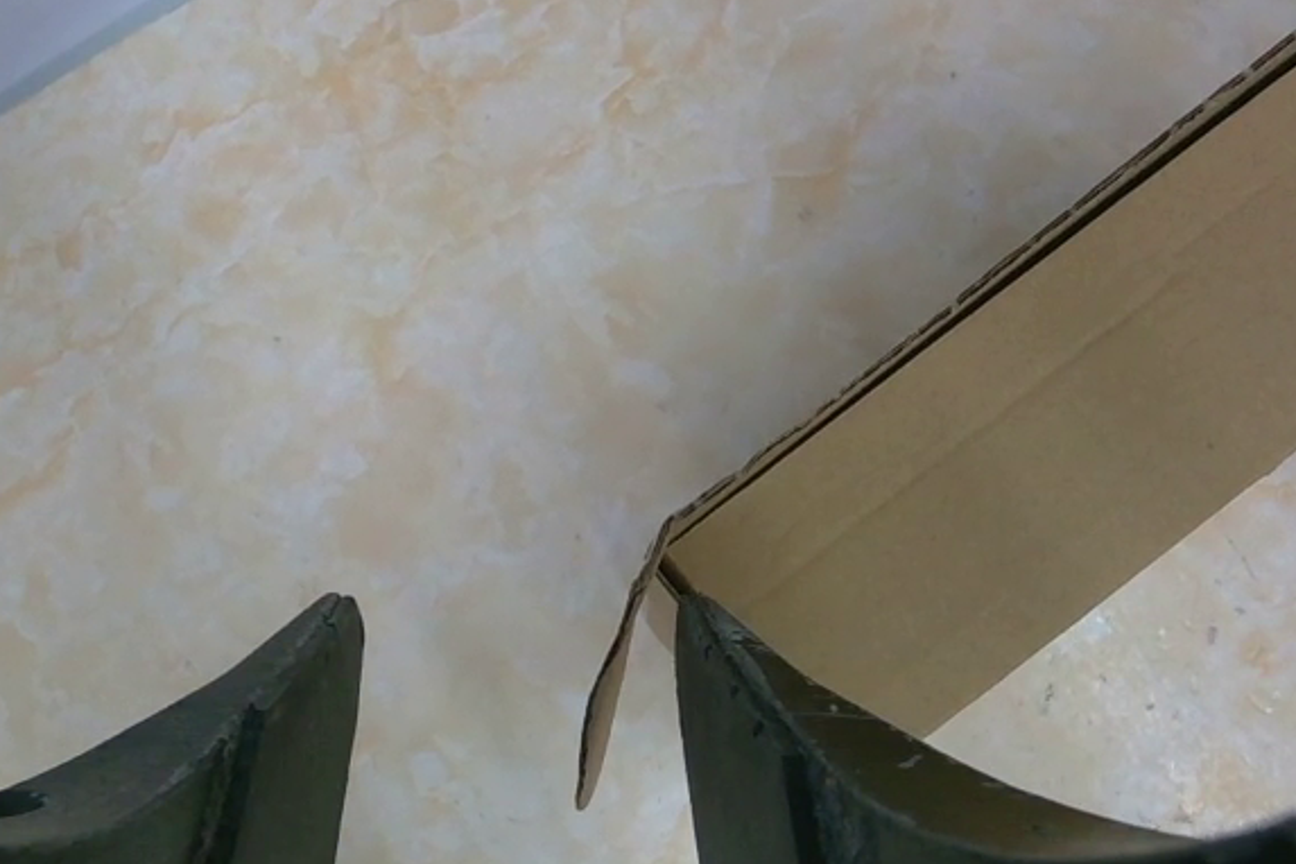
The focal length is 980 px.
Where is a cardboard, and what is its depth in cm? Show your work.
Pixel: (1236, 288)
Opposite edges: (957, 302), (1155, 557)
Span in pixels = √((1155 - 957)² + (557 - 302)²) = 323 px
True span ≈ 6.3 cm
Depth = focal length · true span / span in pixels = 980 · 6.3 / 323 = 19.1 cm
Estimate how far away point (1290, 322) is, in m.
0.191
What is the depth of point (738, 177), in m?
0.412
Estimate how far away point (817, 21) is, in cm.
42.2
